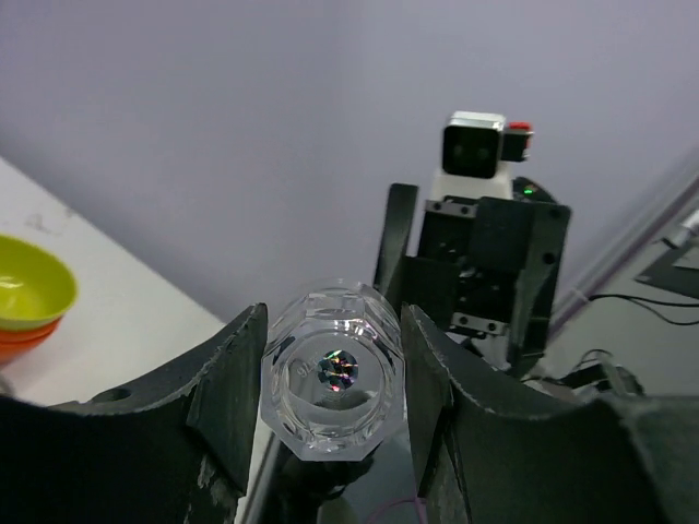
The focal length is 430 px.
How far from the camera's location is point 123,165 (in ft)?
2.366

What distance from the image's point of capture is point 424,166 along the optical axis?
71.2cm

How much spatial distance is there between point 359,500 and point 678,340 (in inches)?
34.63

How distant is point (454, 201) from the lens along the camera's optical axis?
31.4 centimetres

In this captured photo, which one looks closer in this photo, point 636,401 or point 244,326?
point 636,401

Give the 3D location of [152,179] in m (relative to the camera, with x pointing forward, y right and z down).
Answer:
(0.727, -0.350, -0.147)

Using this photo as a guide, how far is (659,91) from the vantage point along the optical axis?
2.148 feet

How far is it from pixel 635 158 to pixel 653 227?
0.116 m

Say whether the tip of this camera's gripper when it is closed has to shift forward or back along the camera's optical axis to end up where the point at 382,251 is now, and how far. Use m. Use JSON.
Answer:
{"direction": "forward", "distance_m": 0.135}

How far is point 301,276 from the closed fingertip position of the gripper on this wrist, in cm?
62.3

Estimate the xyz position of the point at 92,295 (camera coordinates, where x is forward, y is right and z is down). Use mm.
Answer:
(564, -353, 40)

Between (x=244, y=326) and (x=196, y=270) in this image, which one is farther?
(x=196, y=270)

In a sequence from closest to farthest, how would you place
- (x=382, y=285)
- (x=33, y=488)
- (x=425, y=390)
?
(x=33, y=488)
(x=425, y=390)
(x=382, y=285)

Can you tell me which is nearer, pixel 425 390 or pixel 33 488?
pixel 33 488

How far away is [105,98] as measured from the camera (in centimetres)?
69.7

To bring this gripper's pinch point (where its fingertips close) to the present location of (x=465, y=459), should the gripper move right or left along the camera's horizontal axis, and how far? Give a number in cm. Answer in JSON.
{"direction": "right", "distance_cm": 1.6}

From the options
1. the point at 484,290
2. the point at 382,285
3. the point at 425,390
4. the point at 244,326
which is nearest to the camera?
the point at 425,390

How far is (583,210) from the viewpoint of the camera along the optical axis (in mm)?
708

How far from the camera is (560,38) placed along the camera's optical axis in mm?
645

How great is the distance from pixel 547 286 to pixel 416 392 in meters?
0.221

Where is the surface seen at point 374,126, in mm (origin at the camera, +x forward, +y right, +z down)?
(698, 29, -228)

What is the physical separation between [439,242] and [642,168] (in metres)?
0.567

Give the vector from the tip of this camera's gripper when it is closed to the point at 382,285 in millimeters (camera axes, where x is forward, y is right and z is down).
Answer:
(116, 25, -12)

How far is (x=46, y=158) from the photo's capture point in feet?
2.361

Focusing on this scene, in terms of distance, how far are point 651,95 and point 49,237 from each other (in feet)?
3.037

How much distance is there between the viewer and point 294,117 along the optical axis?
69.9 centimetres

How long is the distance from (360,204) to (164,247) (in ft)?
1.170
